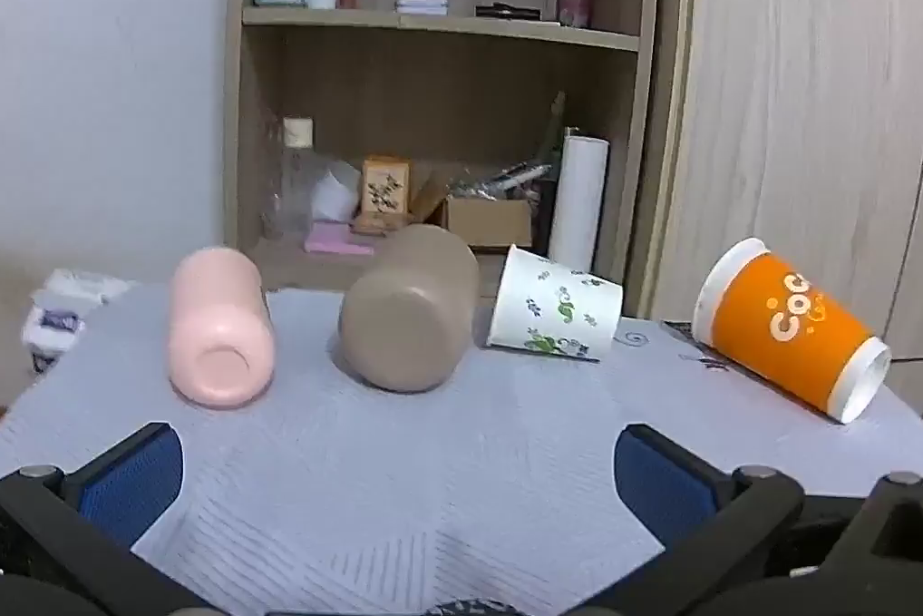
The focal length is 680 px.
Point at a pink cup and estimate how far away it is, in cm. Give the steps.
Pixel: (224, 352)
Endpoints: (170, 327), (270, 327)
Span in pixels = 270 - 170 = 100 px
Physical span ≈ 5.3 cm
Depth = focal length · physical span / span in pixels = 680 · 5.3 / 100 = 36.0 cm
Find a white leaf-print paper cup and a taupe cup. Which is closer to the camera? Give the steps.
White leaf-print paper cup: at (561, 311), depth ≈ 42.2 cm
Taupe cup: at (405, 327), depth ≈ 36.9 cm
Depths: 36.9 < 42.2
Answer: taupe cup
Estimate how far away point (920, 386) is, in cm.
78.5
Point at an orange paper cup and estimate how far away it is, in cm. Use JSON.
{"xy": [757, 311], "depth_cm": 41.0}
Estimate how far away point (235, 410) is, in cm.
35.4
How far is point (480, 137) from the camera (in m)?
1.033
